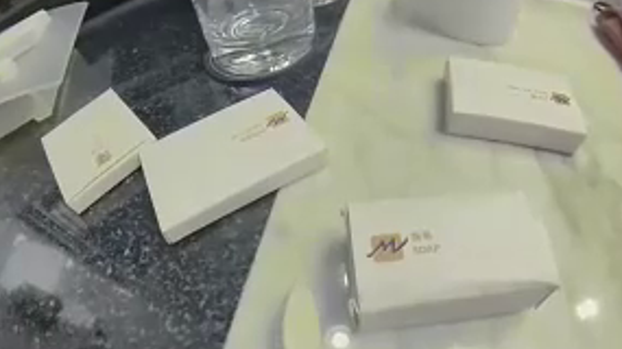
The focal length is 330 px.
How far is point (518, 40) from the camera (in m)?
0.204
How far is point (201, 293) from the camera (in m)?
0.133
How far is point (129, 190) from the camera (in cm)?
16.8
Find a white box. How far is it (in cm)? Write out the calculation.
Pixel: (249, 147)
Opposite edges: (154, 197), (302, 122)
Apparent span = sqrt((302 - 154)**2 + (197 - 122)**2) = 166 px
Real span ~ 8.0 cm
Depth = focal length * real span / apparent span = 330 * 8.0 / 166 = 15.9 cm
